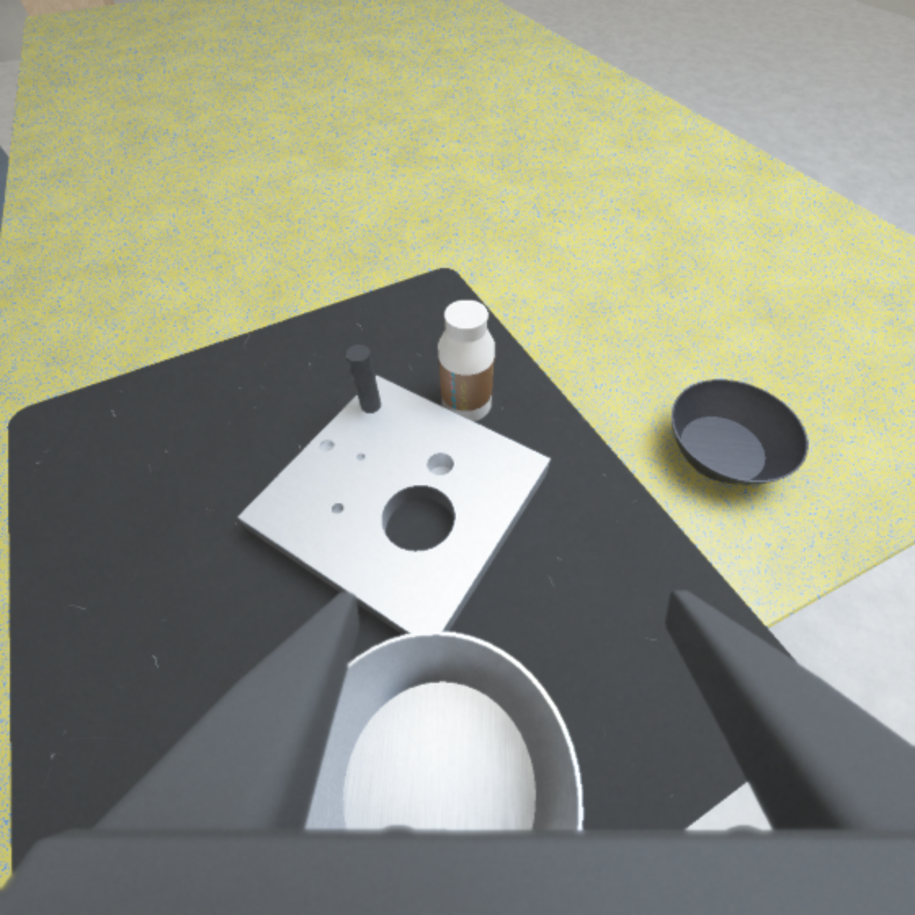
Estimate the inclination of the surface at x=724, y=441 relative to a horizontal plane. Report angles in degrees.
about 0°
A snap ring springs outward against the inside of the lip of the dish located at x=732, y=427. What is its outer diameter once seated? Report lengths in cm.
about 9.4 centimetres
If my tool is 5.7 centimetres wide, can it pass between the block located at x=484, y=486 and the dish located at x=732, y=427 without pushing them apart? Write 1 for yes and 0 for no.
1
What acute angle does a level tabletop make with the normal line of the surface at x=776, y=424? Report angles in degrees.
about 29°
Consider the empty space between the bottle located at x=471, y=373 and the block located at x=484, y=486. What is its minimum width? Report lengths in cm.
about 0.7 centimetres
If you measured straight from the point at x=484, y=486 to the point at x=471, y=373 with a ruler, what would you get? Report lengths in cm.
about 8.5 centimetres
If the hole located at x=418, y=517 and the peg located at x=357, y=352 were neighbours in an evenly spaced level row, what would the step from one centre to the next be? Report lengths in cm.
about 11.0 centimetres
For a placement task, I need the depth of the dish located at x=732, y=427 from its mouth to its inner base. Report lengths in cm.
about 2.8 centimetres
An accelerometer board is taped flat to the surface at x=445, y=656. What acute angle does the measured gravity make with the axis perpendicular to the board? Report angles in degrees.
about 84°
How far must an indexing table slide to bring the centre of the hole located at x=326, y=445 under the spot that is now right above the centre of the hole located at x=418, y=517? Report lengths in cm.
about 9.6 centimetres
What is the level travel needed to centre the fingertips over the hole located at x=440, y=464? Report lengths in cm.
about 16.9 centimetres
